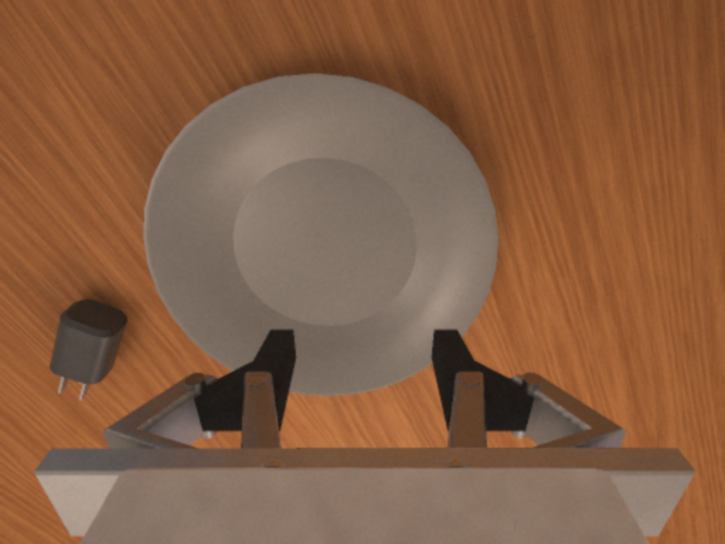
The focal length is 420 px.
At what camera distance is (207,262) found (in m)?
0.233

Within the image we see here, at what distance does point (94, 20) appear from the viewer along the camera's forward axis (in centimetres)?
18.7

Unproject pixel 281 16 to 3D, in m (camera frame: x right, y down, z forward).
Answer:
(-0.037, -0.115, 0.188)

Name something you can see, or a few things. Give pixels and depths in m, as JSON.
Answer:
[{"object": "plug", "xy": [87, 343], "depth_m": 0.237}, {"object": "plate", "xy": [320, 230], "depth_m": 0.231}]

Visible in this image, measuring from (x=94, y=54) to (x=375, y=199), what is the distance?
149mm

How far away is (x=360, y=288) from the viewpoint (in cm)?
24.9

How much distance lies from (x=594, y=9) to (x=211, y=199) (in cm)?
20.2

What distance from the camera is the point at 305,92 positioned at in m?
0.183

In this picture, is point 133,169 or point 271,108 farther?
point 133,169

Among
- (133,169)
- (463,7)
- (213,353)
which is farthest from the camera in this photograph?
(213,353)

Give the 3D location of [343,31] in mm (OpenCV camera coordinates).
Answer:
(-9, -110, 191)

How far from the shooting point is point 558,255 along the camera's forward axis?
245mm

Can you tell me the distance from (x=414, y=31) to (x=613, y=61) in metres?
0.096

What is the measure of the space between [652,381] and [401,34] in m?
0.281

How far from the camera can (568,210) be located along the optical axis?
0.762 feet

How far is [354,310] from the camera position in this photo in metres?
0.256

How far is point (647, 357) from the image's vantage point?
0.282 metres

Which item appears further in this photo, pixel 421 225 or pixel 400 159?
pixel 421 225
